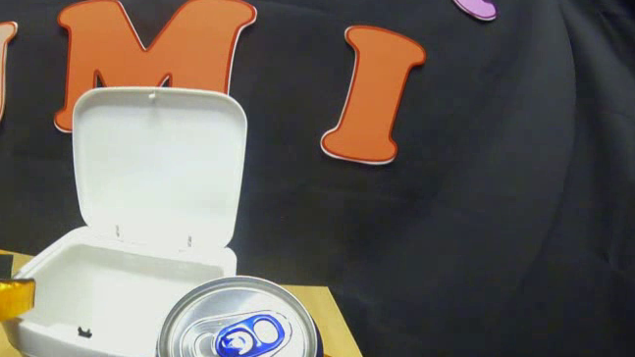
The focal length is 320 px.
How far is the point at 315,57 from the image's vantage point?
50.7 centimetres

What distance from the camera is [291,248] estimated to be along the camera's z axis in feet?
2.15

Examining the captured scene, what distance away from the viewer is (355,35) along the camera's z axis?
501 millimetres

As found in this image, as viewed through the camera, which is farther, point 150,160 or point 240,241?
point 240,241

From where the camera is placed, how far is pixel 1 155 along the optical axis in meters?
0.41

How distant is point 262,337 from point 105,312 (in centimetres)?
35.5

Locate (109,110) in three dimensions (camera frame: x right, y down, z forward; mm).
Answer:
(-203, -88, 263)

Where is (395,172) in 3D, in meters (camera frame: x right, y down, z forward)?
(0.159, -0.018, 0.628)

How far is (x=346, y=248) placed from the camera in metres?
0.69

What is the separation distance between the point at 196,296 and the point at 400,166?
562 millimetres

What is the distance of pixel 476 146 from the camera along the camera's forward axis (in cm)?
60.8

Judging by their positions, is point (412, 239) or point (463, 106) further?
point (412, 239)

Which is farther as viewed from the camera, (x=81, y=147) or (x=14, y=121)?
(x=14, y=121)

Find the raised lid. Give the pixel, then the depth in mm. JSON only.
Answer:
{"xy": [157, 167], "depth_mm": 293}

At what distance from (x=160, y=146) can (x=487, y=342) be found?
866 mm

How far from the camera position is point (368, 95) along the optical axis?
55.1 centimetres

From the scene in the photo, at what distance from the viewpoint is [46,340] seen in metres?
0.13

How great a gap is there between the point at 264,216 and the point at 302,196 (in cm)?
8.8
